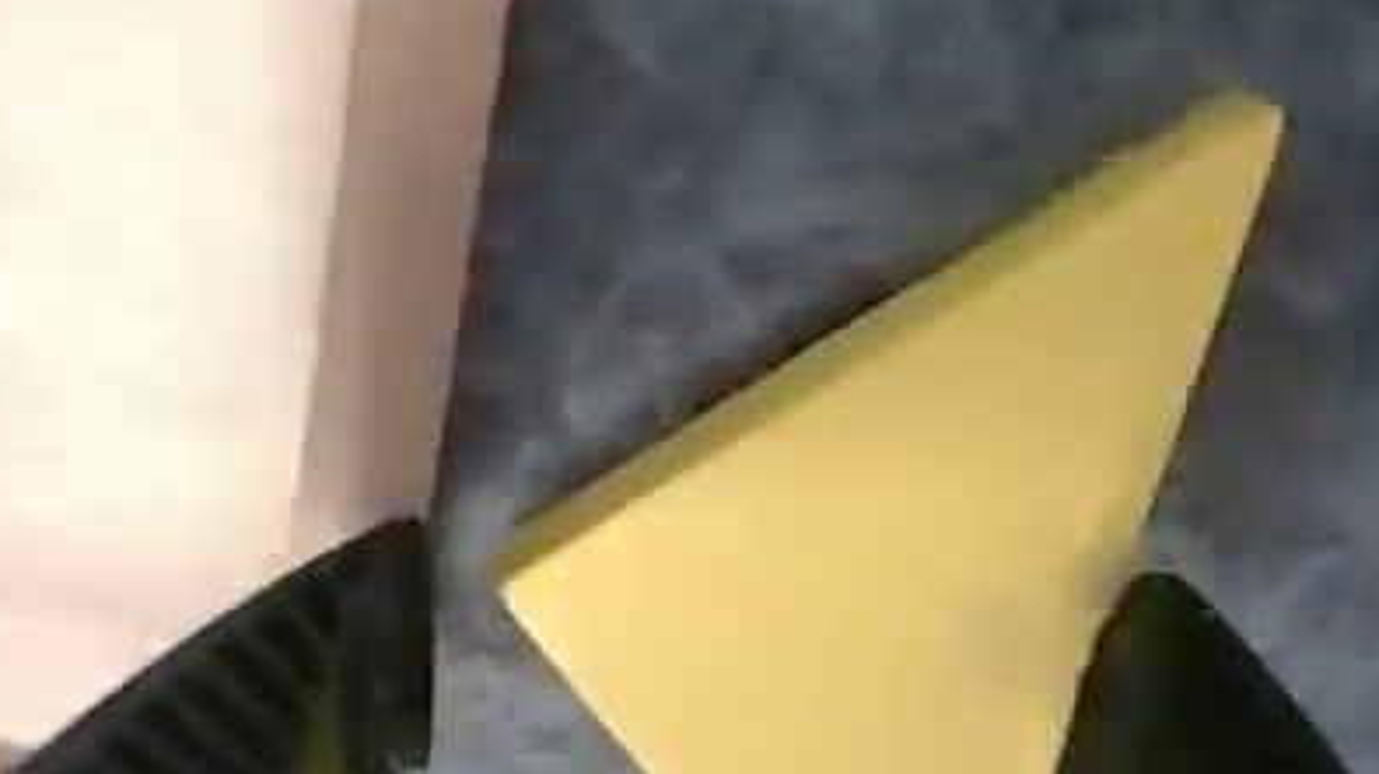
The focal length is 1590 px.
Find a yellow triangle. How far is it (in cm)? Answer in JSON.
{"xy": [831, 611], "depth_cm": 12.5}
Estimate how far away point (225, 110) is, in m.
0.120
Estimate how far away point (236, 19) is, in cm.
11.7
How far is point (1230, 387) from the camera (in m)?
0.128
